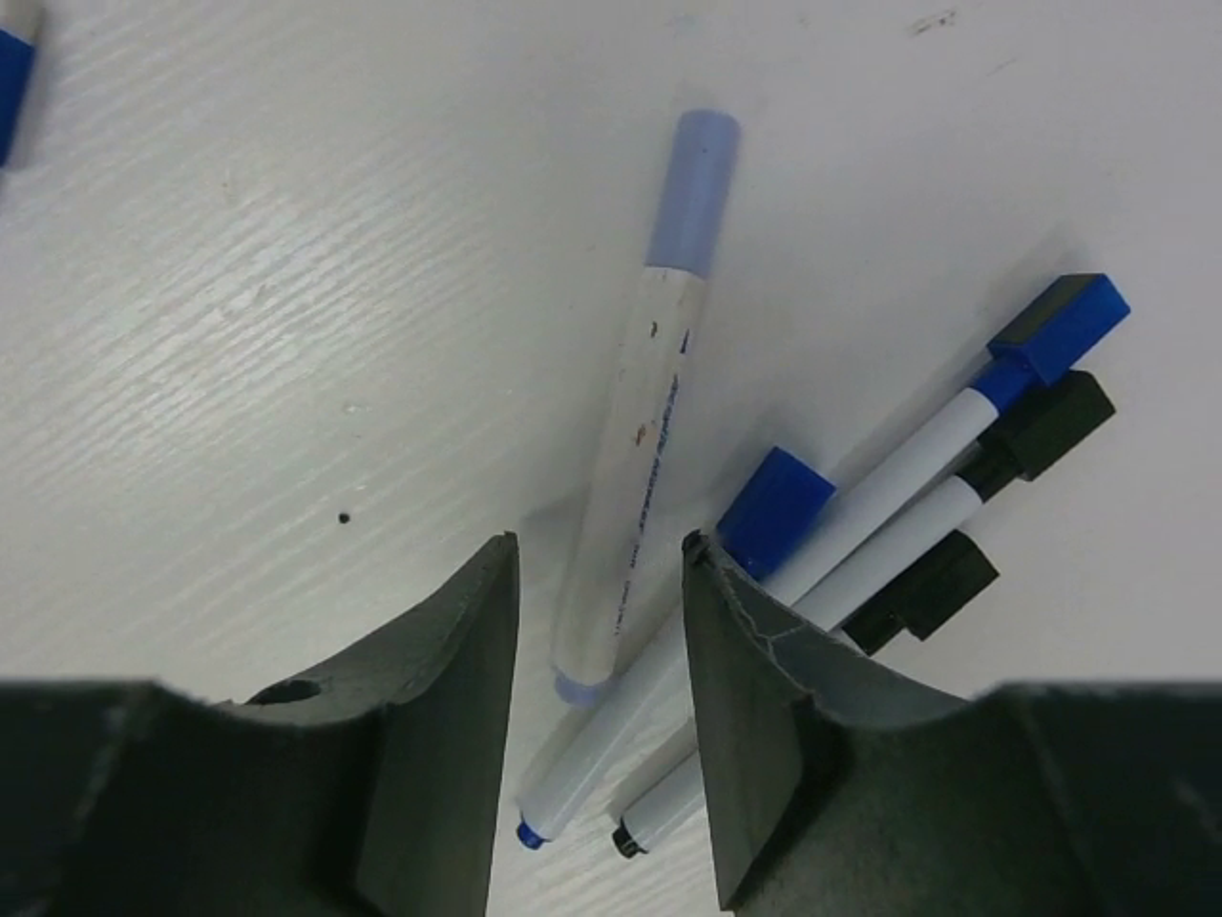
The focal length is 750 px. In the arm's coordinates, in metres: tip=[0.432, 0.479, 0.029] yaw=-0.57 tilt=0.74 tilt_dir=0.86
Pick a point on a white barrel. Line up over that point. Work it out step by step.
White barrel: at (621, 497)
Going straight down, the gripper lands at: (596, 532)
Offset right in the picture ≈ 0.006 m
Offset up in the picture ≈ 0.007 m
Picture right, in the arm's axes = (cos(yaw), sin(yaw)) = (cos(-0.57), sin(-0.57)) = (0.842, -0.540)
Picture up, in the arm's axes = (-sin(yaw), cos(yaw)) = (0.540, 0.842)
Move = offset right × picture right + offset up × picture up = 0.006 × (0.842, -0.540) + 0.007 × (0.540, 0.842) = (0.009, 0.003) m
Goal = tip + move = (0.432, 0.479) + (0.009, 0.003) = (0.441, 0.482) m
Distance to move = √(0.009² + 0.003²) = 0.009 m
Lined up already (within 0.02 m)? 0.009 < 0.02, so yes
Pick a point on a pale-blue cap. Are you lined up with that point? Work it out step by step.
Pale-blue cap: at (692, 188)
Going straight down, the gripper lands at: (596, 532)
Offset right in the picture ≈ 0.018 m
Offset up in the picture ≈ 0.070 m
Picture right, in the arm's axes = (cos(yaw), sin(yaw)) = (cos(-0.57), sin(-0.57)) = (0.842, -0.540)
Picture up, in the arm's axes = (-sin(yaw), cos(yaw)) = (0.540, 0.842)
Move = offset right × picture right + offset up × picture up = 0.018 × (0.842, -0.540) + 0.070 × (0.540, 0.842) = (0.053, 0.049) m
Goal = tip + move = (0.432, 0.479) + (0.053, 0.049) = (0.485, 0.528) m
Distance to move = √(0.053² + 0.049²) = 0.072 m
Lined up (within 0.02 m)? 0.072 ≥ 0.02, so no
